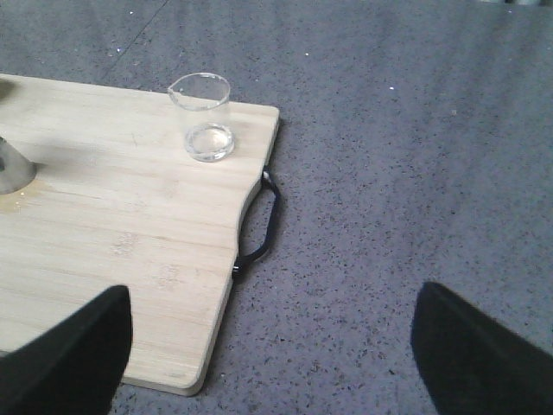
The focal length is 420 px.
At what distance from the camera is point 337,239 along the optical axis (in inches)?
13.34

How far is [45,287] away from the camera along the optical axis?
0.940 feet

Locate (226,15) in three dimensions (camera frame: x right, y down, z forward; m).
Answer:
(-0.074, -0.254, 0.591)

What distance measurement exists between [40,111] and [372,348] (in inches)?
14.67

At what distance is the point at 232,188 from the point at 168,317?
12.0 cm

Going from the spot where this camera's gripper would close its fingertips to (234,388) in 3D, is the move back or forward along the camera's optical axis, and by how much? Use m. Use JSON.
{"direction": "forward", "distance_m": 0.146}

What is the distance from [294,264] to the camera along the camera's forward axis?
0.323m

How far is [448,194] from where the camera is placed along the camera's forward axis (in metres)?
0.372

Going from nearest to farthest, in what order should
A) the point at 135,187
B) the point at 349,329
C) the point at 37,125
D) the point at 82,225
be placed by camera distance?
the point at 349,329
the point at 82,225
the point at 135,187
the point at 37,125

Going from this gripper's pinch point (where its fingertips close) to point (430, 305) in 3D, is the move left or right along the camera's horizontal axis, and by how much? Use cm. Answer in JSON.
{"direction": "right", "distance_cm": 3.7}

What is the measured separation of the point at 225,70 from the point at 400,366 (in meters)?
0.371

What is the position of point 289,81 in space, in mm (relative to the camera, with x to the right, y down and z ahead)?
(10, -134, 486)

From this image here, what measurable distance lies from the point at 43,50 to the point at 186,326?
1.412ft

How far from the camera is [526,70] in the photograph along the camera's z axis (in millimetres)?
508

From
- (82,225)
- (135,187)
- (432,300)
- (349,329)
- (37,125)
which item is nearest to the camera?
(432,300)

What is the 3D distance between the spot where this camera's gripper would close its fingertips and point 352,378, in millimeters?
177

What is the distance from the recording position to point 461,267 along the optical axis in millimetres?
323

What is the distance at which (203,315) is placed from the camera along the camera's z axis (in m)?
0.275

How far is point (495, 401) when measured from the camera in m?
0.080

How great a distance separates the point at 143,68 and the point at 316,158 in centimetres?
24.7

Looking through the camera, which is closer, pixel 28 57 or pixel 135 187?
pixel 135 187

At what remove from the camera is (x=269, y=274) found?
31.7 centimetres

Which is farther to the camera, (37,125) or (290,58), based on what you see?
(290,58)

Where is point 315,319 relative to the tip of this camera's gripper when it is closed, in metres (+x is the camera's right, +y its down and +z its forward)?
(0.024, 0.052, 0.176)

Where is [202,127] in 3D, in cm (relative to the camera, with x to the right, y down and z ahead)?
(-6.5, -6.0, 35.7)

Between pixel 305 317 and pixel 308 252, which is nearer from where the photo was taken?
pixel 305 317

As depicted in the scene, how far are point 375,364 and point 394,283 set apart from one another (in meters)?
0.063
